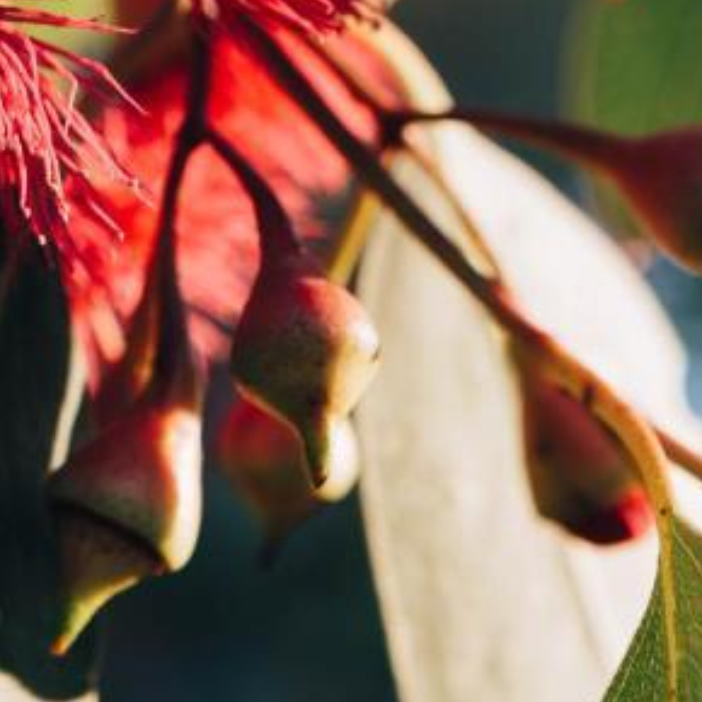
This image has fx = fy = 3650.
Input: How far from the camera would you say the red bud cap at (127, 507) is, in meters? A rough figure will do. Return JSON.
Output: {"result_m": 0.23}
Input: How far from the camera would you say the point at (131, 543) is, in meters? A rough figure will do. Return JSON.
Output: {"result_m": 0.23}
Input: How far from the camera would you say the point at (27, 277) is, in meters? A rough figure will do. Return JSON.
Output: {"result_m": 0.24}
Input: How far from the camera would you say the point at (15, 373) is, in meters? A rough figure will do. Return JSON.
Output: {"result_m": 0.24}
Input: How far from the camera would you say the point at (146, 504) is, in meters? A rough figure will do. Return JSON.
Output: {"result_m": 0.23}
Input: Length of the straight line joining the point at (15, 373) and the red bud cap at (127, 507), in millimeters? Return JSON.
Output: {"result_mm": 17}
